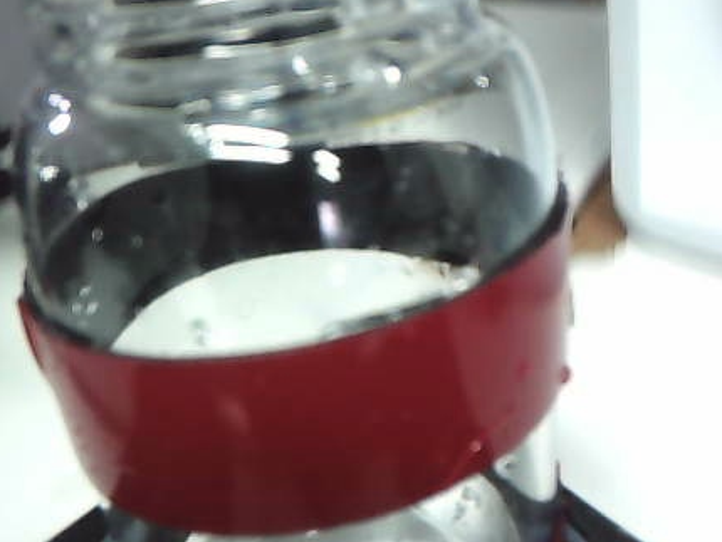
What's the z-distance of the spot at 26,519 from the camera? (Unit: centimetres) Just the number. 21.1
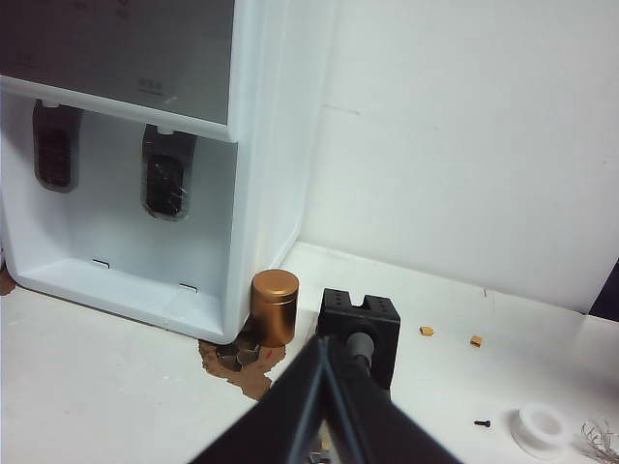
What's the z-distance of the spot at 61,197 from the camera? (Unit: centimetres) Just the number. 44.4
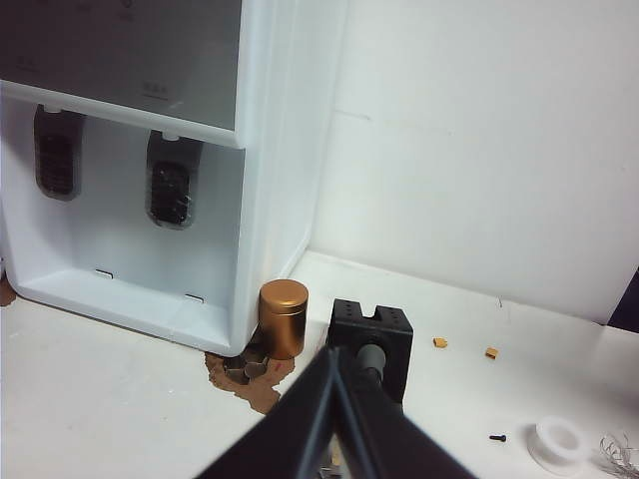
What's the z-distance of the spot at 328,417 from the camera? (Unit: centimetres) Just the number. 7.9
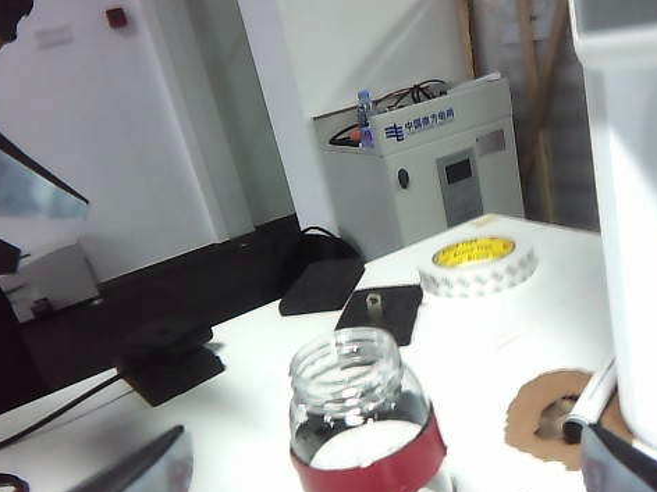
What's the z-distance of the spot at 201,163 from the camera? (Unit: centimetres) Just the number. 358.6
